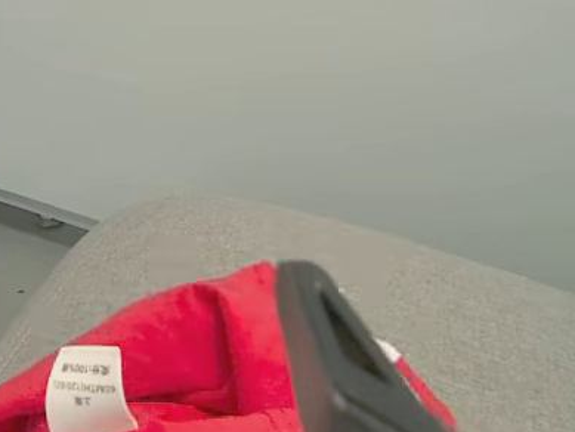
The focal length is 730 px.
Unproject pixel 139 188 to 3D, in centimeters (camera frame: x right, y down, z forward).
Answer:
(-16.5, -2.9, 80.6)

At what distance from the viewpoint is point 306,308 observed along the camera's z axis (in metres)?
0.095

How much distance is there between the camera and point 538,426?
38.2 centimetres

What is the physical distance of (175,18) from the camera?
674mm

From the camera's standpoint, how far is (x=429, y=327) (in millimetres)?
427

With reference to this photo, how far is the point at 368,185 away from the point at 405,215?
4.7 cm

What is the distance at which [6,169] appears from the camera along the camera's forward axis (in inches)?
32.67

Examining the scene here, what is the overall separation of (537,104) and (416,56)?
108mm

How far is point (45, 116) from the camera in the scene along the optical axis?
2.532ft

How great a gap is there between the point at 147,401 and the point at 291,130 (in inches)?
19.73

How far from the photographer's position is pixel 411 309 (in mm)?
436

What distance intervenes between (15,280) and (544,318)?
0.570 m

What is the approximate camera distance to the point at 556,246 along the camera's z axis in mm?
743

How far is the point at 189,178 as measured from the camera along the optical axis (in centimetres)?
78.2

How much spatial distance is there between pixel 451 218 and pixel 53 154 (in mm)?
429

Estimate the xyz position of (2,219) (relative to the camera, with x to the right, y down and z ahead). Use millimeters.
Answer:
(-353, 7, 866)

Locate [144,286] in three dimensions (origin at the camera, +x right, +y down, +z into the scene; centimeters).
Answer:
(-8.2, 4.1, 41.5)

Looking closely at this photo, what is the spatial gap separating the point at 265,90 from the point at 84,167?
240 mm

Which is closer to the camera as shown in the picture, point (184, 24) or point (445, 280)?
point (445, 280)
